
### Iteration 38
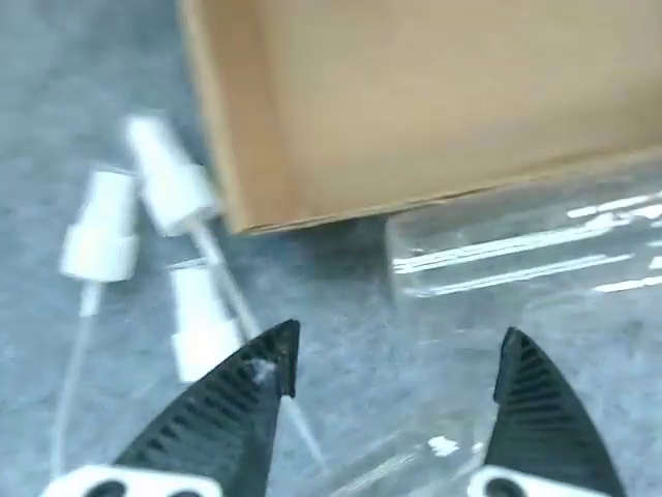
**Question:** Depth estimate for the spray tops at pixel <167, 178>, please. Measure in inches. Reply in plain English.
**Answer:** Maybe 6.3in.


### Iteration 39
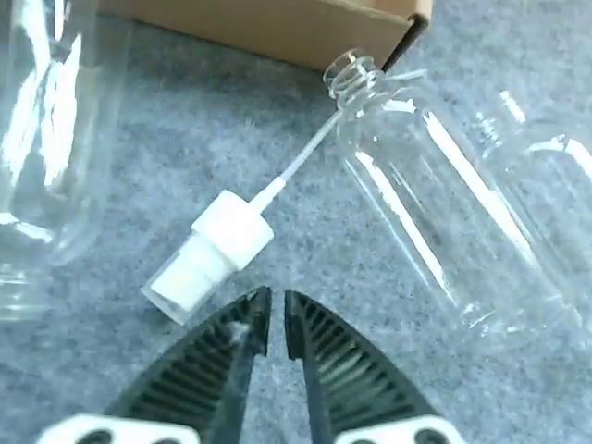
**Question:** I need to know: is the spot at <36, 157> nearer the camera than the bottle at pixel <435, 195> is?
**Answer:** yes

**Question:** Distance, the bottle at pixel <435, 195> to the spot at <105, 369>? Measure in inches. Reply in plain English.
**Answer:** Roughly 5.1in in a straight line.

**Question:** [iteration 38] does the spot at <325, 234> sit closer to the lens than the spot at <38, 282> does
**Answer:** yes


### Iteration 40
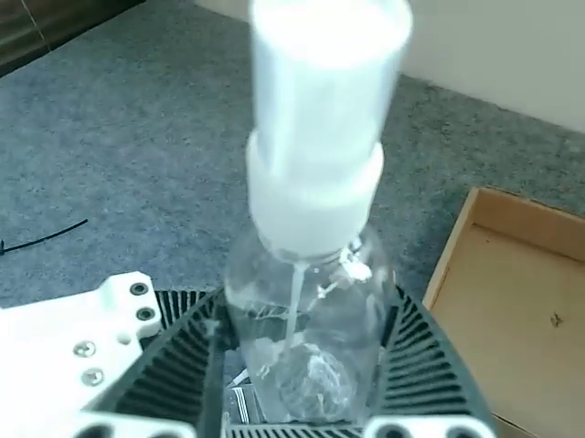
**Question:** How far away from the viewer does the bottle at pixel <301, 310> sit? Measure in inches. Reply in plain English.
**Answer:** The camera is 4.1in from the bottle at pixel <301, 310>.


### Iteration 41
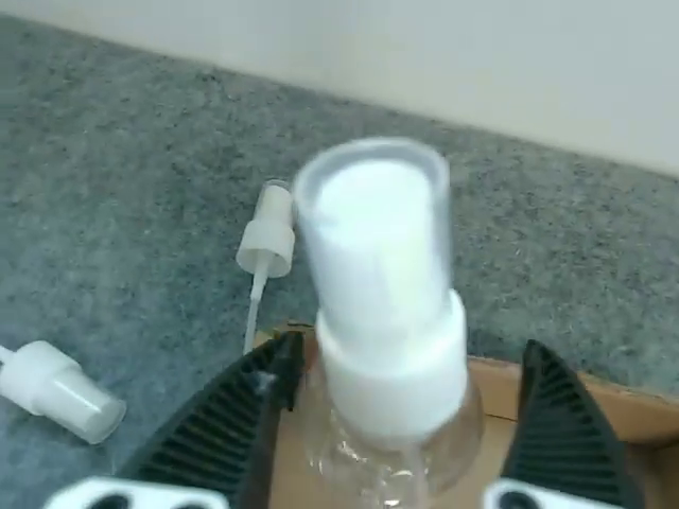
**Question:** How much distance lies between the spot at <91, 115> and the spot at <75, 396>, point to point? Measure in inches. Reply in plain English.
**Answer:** ~6.3in

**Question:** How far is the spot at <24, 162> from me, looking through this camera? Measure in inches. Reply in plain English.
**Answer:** The camera is 9.7in from the spot at <24, 162>.

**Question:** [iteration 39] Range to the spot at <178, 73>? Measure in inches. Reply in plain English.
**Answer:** Roughly 6.0in from the viewpoint.

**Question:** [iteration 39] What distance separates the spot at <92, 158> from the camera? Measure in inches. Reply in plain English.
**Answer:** About 5.4in from the camera.

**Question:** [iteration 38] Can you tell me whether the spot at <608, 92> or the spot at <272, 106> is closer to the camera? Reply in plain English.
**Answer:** The spot at <608, 92> is closest.

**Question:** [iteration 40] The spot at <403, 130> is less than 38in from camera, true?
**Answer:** yes

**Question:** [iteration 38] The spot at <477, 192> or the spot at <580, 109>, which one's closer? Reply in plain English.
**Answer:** The spot at <477, 192> is closer to the camera.

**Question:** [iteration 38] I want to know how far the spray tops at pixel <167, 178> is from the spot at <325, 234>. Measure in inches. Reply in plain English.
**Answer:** That's roughly 2.3in.

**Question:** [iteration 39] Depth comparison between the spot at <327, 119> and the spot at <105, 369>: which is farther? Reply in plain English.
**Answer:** The spot at <327, 119> is further away.

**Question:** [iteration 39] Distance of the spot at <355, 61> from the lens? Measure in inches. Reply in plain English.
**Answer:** 5.7in or so.

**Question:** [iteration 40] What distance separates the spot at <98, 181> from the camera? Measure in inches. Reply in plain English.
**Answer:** Roughly 15.9in from the viewpoint.

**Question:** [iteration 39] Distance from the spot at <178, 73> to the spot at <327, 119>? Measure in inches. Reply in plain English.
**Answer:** The distance is about 2.3in.

